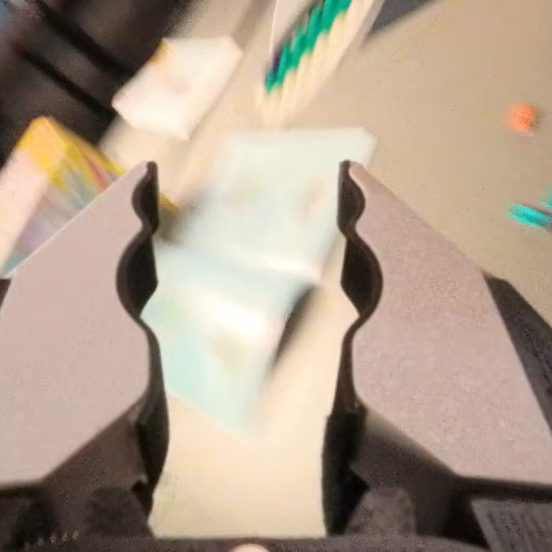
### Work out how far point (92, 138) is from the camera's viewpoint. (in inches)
Roughly 98.4 inches from the viewpoint.

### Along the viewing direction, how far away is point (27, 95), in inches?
Roughly 128.9 inches from the viewpoint.

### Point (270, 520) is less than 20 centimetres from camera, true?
No

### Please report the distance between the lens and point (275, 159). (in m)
Looks like 0.459 metres.

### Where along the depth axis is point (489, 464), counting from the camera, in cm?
I'd estimate 6.9 centimetres.

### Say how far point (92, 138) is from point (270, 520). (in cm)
Around 249.7 centimetres.

